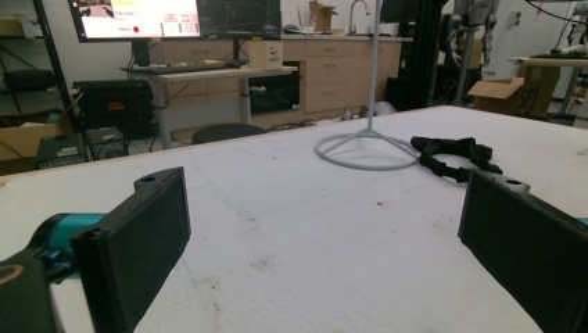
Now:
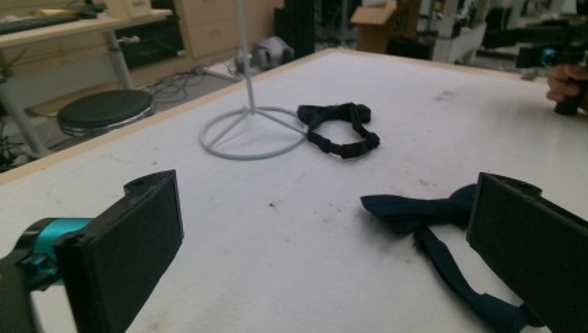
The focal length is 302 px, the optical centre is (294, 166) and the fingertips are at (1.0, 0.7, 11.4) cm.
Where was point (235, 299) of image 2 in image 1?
[338, 261]
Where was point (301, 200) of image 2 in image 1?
[410, 206]
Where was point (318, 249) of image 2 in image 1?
[426, 245]
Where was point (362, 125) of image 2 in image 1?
[483, 159]
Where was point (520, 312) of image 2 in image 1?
out of view
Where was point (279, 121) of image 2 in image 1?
[393, 143]
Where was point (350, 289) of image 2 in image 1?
[460, 284]
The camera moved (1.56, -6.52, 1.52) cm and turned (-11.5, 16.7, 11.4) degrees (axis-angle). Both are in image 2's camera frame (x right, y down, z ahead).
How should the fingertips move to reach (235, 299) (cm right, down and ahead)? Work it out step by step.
Same point in image 1: (338, 261)
Lens distortion: small
With the camera's turn undone = (338, 261) rotated by (11.5, -16.7, -11.4) degrees = (261, 196)
Parallax in y = 196 − 299 = -103 px
Pixels from centre = 196 − 166 = 30 px
Depth = (focal length × move down − pixels from centre × move ahead) / parallax = (302 × (-6.52) − 30 × 1.52) / (-103) = (-1969.04 − 45.6) / (-103) = -2014.64 / (-103) = 19.6 cm
Right of the camera = (x − centre x) × depth / focal length = (235 − 294) × 19.6 / 302 = -3.8 cm
Down from the camera = (y − centre y) × depth / focal length = (299 − 166) × 19.6 / 302 = 8.6 cm
From the fingertips = (right, down, depth) − fingertips = (-3.8, 8.6, 19.6) − (1.0, 0.7, 11.4) = (-4.8, 7.9, 8.2) cm
If I closed now, would that point be between the fingertips? no
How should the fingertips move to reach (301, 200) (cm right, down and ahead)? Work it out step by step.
Same point in image 1: (410, 206)
Lens distortion: small
With the camera's turn undone = (410, 206) rotated by (11.5, -16.7, -11.4) degrees = (316, 131)
Parallax in y = 131 − 200 = -69 px
Pixels from centre = 131 − 166 = -35 px
Depth = (focal length × move down − pixels from centre × move ahead) / parallax = (302 × (-6.52) − (-35) × 1.52) / (-69) = (-1969.04 − (-53.2)) / (-69) = -1915.84 / (-69) = 27.8 cm
Right of the camera = (x − centre x) × depth / focal length = (301 − 294) × 27.8 / 302 = 0.6 cm
Down from the camera = (y − centre y) × depth / focal length = (200 − 166) × 27.8 / 302 = 3.1 cm
From the fingertips = (right, down, depth) − fingertips = (0.6, 3.1, 27.8) − (1.0, 0.7, 11.4) = (-0.4, 2.4, 16.4) cm
If I closed now, would that point be between the fingertips? no
